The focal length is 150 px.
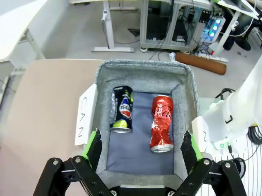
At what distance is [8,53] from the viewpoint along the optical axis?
0.521 meters

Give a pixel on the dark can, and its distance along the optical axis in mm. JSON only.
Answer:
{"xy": [123, 109], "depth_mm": 349}

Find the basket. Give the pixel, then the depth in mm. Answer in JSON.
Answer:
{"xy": [143, 67], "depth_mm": 356}

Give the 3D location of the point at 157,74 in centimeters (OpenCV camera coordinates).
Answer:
(6.9, -6.8, 37.7)

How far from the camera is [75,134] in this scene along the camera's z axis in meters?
0.333

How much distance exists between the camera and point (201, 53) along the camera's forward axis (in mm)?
1518

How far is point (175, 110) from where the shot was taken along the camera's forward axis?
0.379m

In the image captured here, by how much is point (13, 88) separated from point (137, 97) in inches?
68.23

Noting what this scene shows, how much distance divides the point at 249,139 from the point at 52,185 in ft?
2.301

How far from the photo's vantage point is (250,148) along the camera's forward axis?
464 millimetres

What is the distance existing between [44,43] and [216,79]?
2097mm

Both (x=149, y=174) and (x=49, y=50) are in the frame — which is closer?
(x=149, y=174)

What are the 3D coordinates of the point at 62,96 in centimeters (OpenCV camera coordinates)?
(-20.6, -1.2, 41.8)

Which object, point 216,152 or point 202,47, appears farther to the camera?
point 202,47

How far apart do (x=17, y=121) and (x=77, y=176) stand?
437mm

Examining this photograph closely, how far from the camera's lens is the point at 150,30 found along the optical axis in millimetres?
1488

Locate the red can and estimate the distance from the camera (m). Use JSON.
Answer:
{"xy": [160, 123], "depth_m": 0.331}

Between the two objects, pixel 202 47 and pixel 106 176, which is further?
pixel 202 47

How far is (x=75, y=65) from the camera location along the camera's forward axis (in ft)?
1.537

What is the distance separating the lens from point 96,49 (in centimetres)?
150.7
